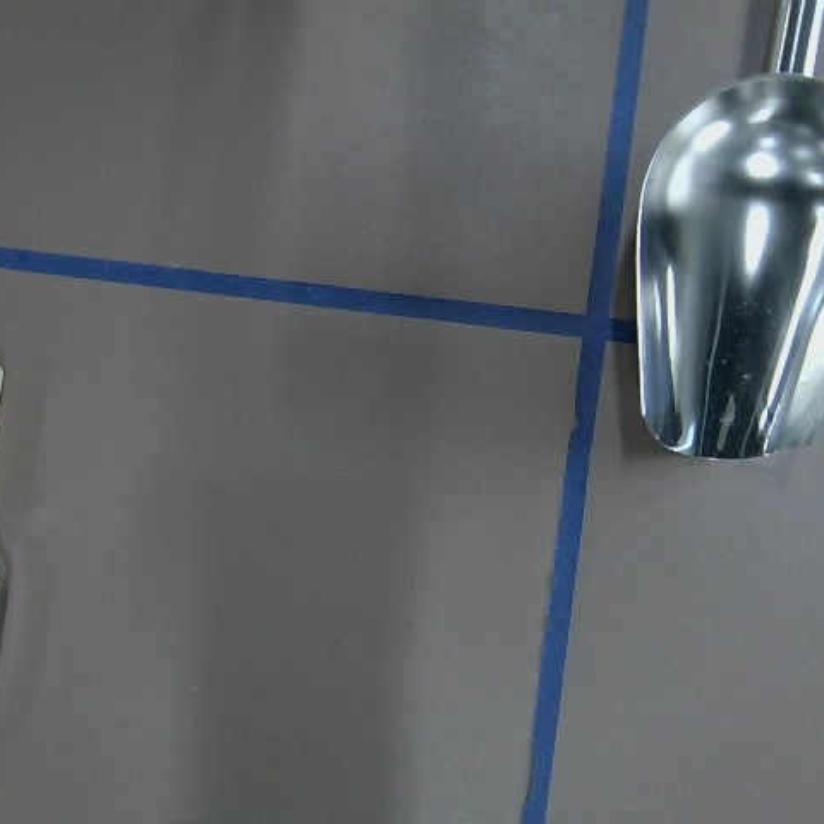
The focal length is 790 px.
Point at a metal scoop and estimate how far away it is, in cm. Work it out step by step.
Pixel: (771, 206)
Endpoints: (693, 453), (813, 69)
Apparent size = √((813 − 693)² + (453 − 69)²) = 402 px
True size ≈ 15.1 cm
Distance = focal length × true size / apparent size = 790 × 15.1 / 402 = 29.7 cm
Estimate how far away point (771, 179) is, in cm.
30.2
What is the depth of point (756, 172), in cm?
30.3
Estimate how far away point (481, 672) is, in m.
0.337
